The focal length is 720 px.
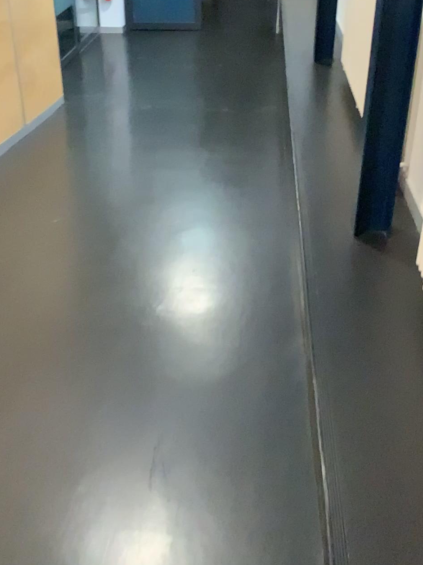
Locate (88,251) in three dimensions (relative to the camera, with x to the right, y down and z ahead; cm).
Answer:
(-60, -15, 352)

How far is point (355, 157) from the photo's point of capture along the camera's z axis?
3.98 meters

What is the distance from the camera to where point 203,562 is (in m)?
1.75

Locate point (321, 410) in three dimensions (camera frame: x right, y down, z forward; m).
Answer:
(0.33, 0.39, 2.20)

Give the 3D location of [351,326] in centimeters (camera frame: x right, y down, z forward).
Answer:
(49, 15, 255)

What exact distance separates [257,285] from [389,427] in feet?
3.89

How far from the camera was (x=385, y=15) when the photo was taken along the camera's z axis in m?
2.87

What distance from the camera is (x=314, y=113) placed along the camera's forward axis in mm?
4861

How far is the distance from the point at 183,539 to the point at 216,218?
7.56 ft

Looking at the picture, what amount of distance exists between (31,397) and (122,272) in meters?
1.03

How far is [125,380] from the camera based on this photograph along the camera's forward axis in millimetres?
2490

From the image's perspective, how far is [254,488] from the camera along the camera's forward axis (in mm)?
1990

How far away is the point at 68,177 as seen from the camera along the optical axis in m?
4.59

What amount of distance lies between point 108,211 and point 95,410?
6.23 ft

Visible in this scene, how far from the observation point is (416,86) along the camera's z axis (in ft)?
9.37

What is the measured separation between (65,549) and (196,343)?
3.53ft

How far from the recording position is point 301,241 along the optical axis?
337cm
